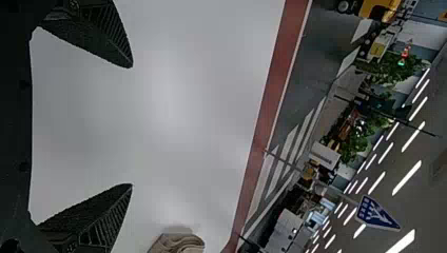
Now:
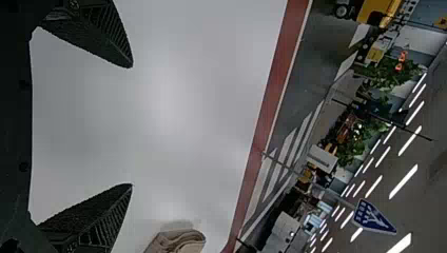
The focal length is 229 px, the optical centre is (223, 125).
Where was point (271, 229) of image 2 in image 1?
[274, 226]
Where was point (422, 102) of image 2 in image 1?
[425, 98]
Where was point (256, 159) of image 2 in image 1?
[257, 157]
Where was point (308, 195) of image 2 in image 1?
[311, 192]
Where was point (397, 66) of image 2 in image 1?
[400, 62]
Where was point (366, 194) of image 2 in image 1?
[369, 191]
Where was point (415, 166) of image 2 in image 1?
[419, 161]
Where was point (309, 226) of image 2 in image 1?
[312, 222]
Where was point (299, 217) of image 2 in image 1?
[302, 214]
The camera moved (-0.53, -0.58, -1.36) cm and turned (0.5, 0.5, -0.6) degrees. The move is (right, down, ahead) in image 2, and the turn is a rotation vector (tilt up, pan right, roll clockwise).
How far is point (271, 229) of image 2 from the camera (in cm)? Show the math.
In image 1: (274, 226)
Lens distortion: small
Corrected for the turn = (274, 226) rotated by (-0.5, -0.5, 0.6) degrees = (271, 229)
Parallax in x = 271 - 271 = 0 px, too small to triangulate
Estimated depth: about 761.5 cm
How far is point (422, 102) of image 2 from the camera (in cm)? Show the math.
In image 1: (425, 98)
Lens distortion: small
Corrected for the turn = (425, 98) rotated by (-0.5, -0.5, 0.6) degrees = (422, 102)
Parallax in x = 422 - 422 = 0 px, too small to triangulate
Estimated depth: about 732.0 cm
